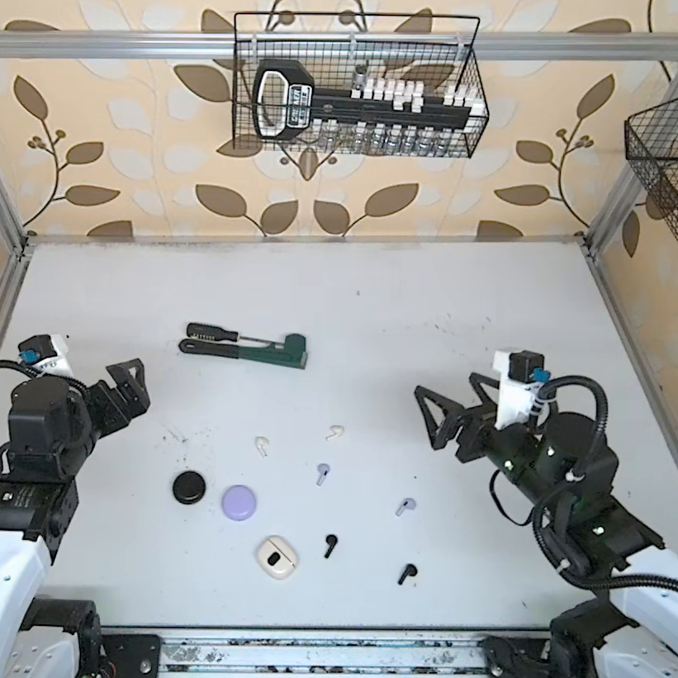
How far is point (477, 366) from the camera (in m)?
1.044
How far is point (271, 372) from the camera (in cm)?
102.6
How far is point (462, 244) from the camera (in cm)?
122.5
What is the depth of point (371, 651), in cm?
77.4
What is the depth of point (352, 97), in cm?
83.9
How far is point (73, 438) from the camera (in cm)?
63.4
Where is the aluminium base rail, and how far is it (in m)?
(188, 666), 0.768 m
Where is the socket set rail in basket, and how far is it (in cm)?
(374, 111), 84.6 cm
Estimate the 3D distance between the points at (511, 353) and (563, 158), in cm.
59.0
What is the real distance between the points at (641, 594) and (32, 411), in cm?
58.3
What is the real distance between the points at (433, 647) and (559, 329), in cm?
58.8
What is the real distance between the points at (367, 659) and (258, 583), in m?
0.166
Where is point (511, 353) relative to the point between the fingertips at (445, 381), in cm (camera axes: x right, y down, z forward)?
4.4, -4.6, -10.6
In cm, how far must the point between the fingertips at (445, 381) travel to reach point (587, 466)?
23.4
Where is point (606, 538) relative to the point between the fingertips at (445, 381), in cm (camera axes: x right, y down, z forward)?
9.9, 12.6, -19.9
